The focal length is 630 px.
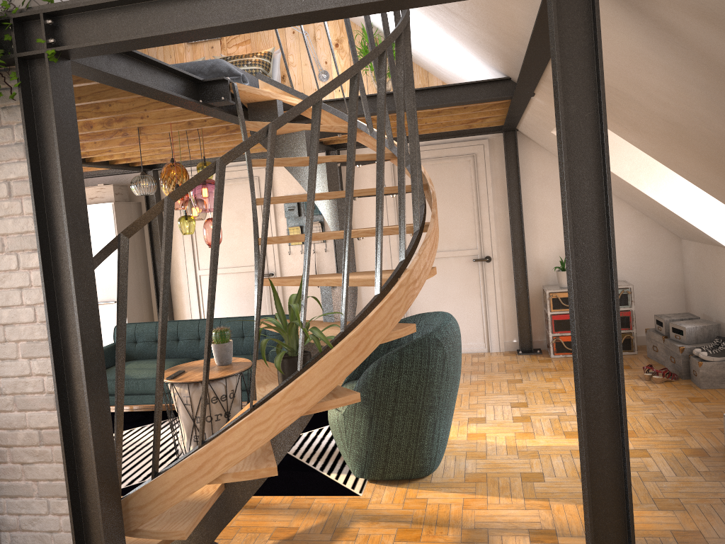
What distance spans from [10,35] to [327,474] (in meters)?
3.03

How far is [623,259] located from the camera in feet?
21.5

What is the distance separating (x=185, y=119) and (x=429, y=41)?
2065 millimetres

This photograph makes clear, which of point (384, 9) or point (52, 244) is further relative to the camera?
point (52, 244)

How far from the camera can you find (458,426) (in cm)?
468

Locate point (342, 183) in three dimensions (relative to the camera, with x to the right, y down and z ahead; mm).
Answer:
(-225, -695, 7009)

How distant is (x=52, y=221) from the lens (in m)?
2.40

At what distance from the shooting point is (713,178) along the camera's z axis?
136 inches

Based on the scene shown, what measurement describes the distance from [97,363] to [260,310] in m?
0.65

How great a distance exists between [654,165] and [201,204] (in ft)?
12.2

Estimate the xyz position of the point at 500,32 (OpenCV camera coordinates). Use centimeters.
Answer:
(75, -116, 341)

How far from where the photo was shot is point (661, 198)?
5.26 meters

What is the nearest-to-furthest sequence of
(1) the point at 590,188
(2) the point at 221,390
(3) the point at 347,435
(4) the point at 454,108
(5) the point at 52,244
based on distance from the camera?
(1) the point at 590,188, (5) the point at 52,244, (3) the point at 347,435, (2) the point at 221,390, (4) the point at 454,108

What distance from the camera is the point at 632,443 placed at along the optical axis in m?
4.09

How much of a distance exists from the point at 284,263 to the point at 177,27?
5097 mm

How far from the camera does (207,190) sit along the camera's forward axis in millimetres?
4598

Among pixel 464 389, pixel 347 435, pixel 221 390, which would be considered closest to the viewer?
pixel 347 435

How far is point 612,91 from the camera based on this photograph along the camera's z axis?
312cm

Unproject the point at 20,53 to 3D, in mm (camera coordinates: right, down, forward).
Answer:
(-1255, -704, 2305)

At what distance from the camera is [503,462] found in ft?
13.0

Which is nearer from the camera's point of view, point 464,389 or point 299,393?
point 299,393

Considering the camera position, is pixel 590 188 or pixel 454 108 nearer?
pixel 590 188

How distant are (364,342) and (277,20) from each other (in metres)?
1.35
